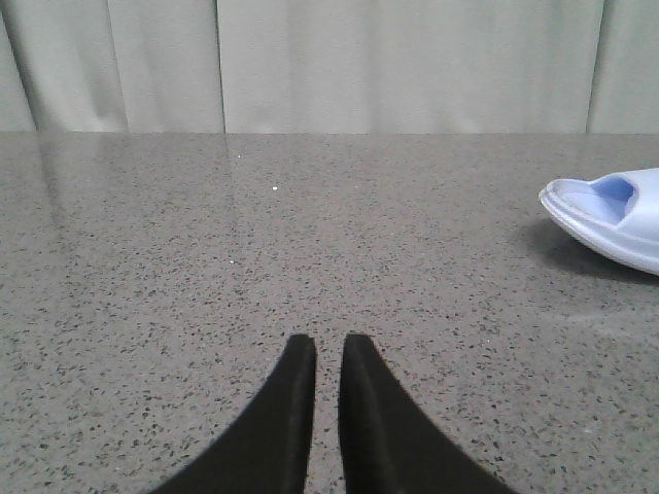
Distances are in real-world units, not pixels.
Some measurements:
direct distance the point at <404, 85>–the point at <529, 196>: 0.23 m
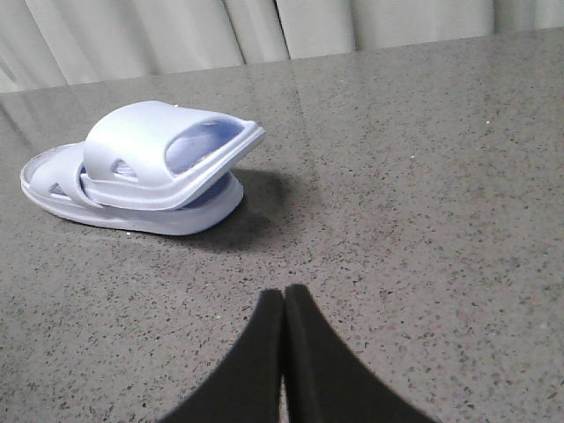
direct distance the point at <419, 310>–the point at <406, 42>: 0.43 m
